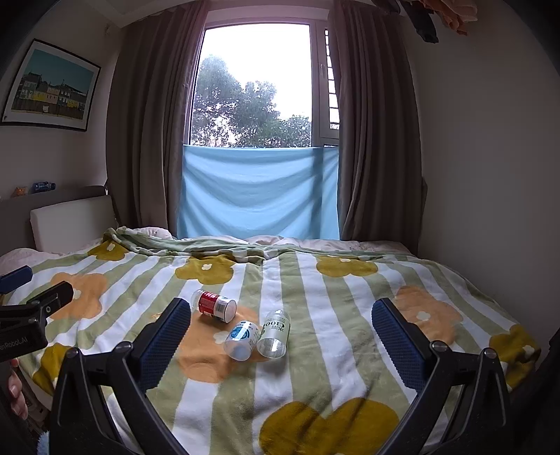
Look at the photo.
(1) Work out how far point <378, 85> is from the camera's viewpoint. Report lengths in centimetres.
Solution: ~100.0 cm
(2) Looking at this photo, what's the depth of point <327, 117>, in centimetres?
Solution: ~127.3 cm
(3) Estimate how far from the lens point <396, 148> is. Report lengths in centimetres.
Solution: ~113.3 cm
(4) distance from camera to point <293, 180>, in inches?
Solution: ~53.7 in
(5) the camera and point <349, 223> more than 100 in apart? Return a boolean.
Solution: false
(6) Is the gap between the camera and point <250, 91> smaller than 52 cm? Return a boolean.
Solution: false
